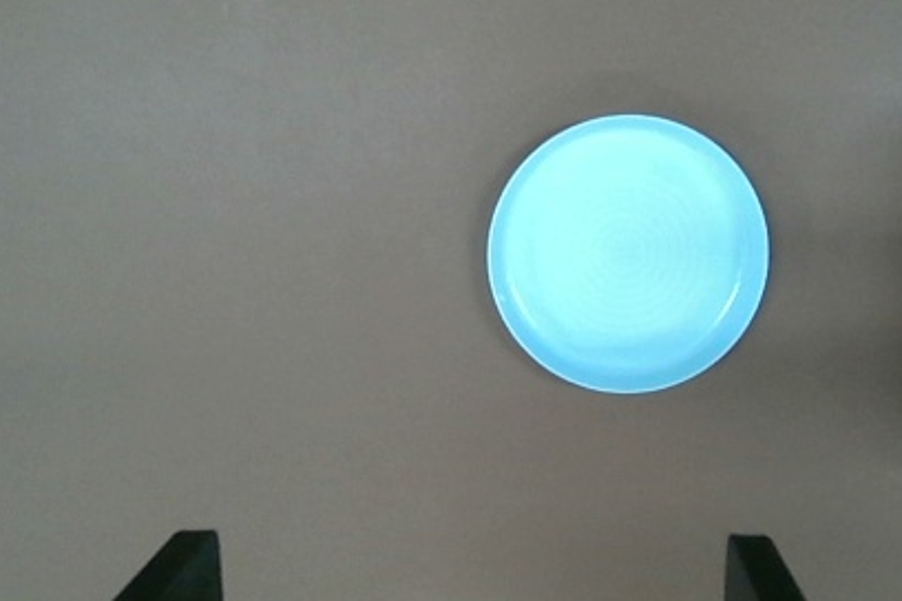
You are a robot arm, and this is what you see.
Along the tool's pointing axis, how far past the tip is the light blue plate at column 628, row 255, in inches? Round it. 17
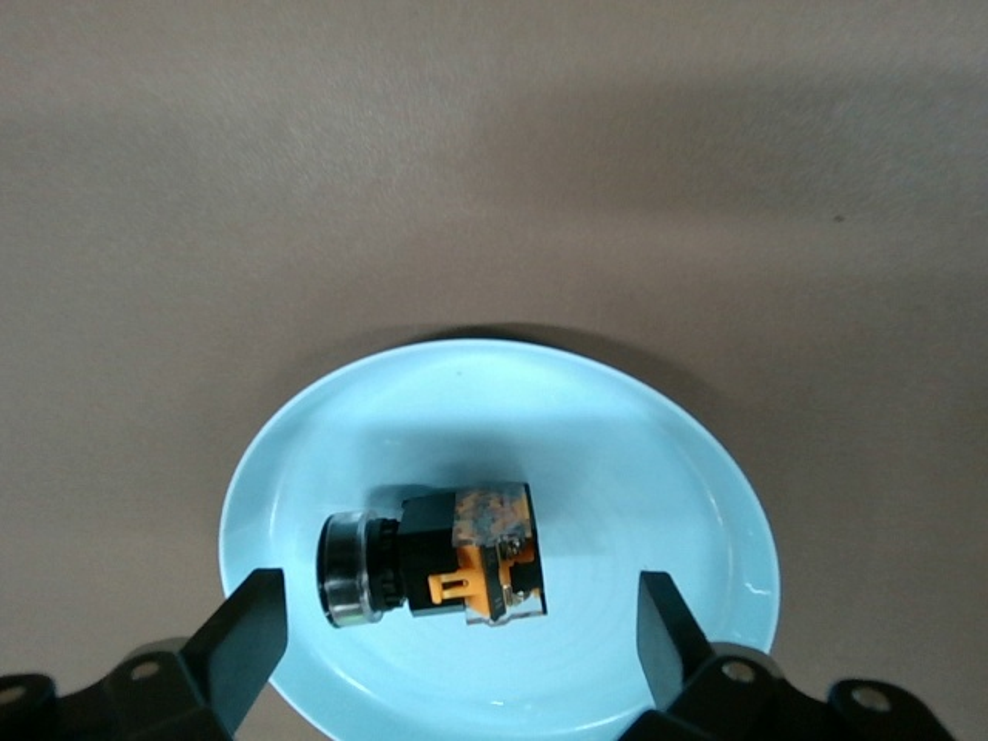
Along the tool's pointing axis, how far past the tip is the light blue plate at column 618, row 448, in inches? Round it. 1
